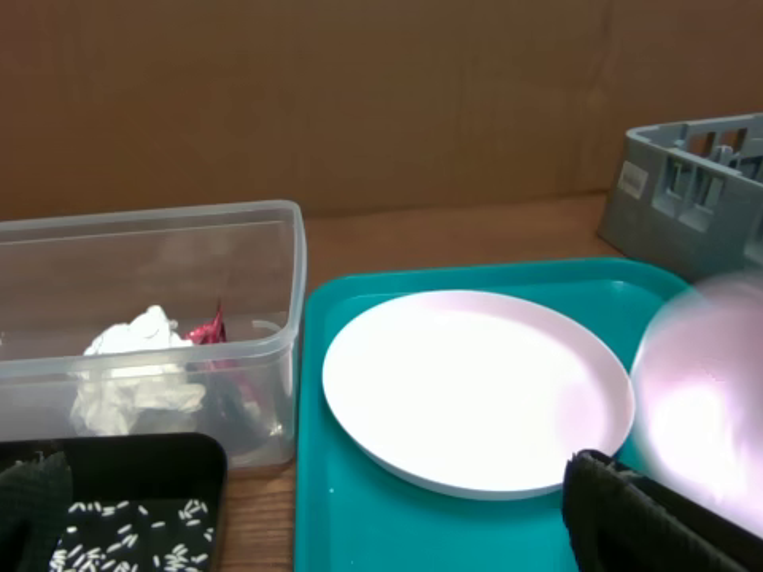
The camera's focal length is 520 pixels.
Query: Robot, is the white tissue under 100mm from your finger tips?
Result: No.
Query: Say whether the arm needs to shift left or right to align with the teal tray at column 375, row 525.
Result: right
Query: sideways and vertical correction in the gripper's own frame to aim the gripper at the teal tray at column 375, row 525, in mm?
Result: right by 29; down by 153
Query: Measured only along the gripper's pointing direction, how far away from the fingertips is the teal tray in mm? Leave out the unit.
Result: 112
